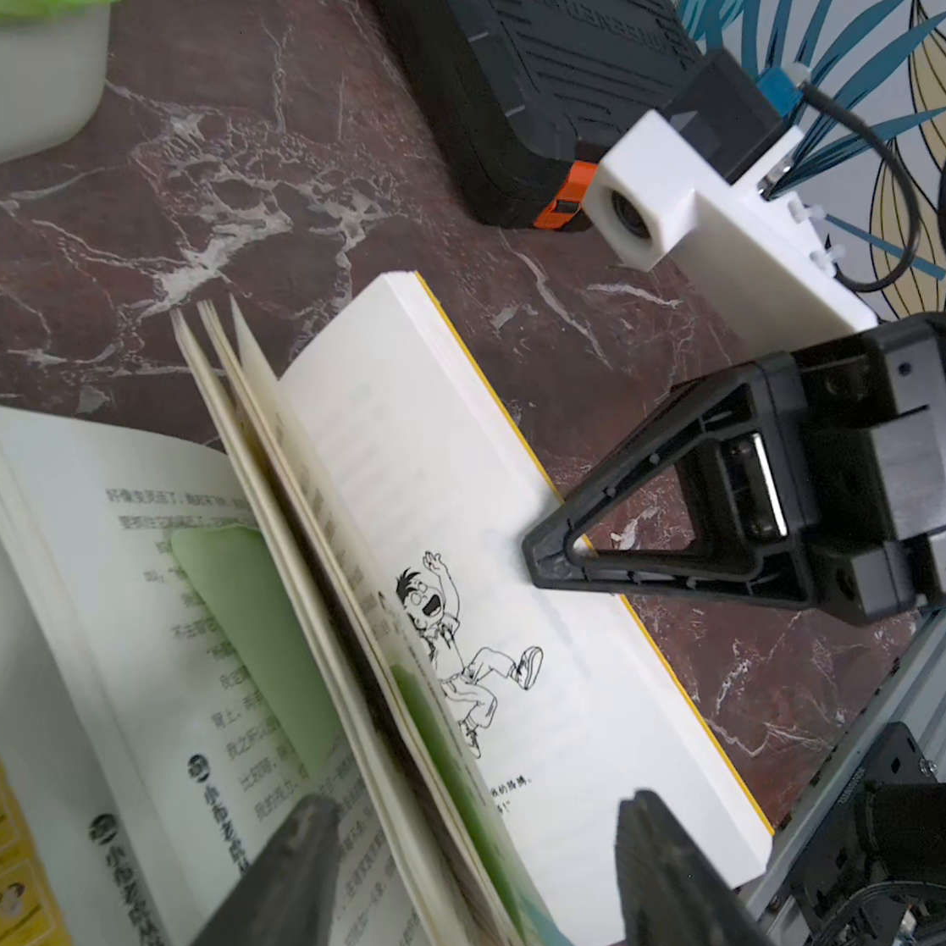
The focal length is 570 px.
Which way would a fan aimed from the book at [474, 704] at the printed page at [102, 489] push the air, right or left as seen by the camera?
Left
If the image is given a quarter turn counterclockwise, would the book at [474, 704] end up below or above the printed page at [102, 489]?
Above
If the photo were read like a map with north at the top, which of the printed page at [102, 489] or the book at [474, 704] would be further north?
The printed page
